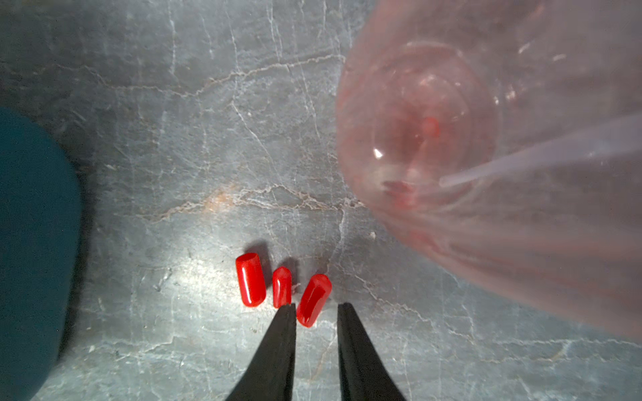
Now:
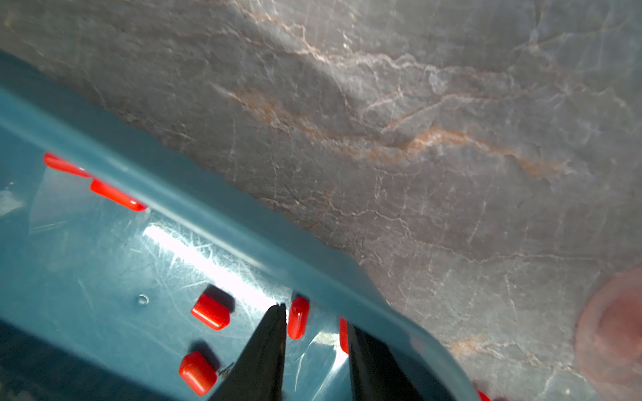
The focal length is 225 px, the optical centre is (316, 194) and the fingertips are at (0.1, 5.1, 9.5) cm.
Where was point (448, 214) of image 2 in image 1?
[136, 46]
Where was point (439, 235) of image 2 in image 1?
[136, 73]
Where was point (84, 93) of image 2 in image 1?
out of view
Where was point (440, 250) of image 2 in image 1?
[144, 91]
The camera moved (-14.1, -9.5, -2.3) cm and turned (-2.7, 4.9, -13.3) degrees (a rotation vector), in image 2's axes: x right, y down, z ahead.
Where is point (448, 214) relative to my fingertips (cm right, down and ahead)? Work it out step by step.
In image 1: (136, 46)
Lens distortion: small
Without the rotation = (136, 46) rotated by (2.7, -4.9, 13.3) degrees = (140, -26)
Parallax in x = 140 - 448 = -308 px
Pixels from centre = 140 - 316 = -176 px
Depth = (focal length × move right - pixels from centre × move ahead) / parallax = (225 × (-14.1) - (-176) × (-2.3)) / (-308) = (-3172.5 - 404.8) / (-308) = -3577.3 / (-308) = 11.6 cm
Right of the camera = (x - centre x) × depth / focal length = (448 - 316) × 11.6 / 225 = 6.8 cm
Down from the camera = (y - centre y) × depth / focal length = (214 - 194) × 11.6 / 225 = 1.0 cm
From the fingertips = (right, down, depth) - fingertips = (6.8, 1.0, 11.6) - (0.1, 5.1, 9.5) = (6.7, -4.1, 2.1) cm
Between the fingers? no
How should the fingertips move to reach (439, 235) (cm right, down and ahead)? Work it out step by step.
In image 1: (136, 73)
Lens distortion: small
Without the rotation = (136, 73) rotated by (2.7, -4.9, 13.3) degrees = (134, 4)
Parallax in x = 134 - 439 = -305 px
Pixels from centre = 134 - 316 = -182 px
Depth = (focal length × move right - pixels from centre × move ahead) / parallax = (225 × (-14.1) - (-182) × (-2.3)) / (-305) = (-3172.5 - 418.6) / (-305) = -3591.1 / (-305) = 11.8 cm
Right of the camera ≈ 6.5 cm
Down from the camera ≈ 2.0 cm
From the fingertips = (right, down, depth) - fingertips = (6.5, 2.0, 11.8) - (0.1, 5.1, 9.5) = (6.4, -3.1, 2.3) cm
Between the fingers? no
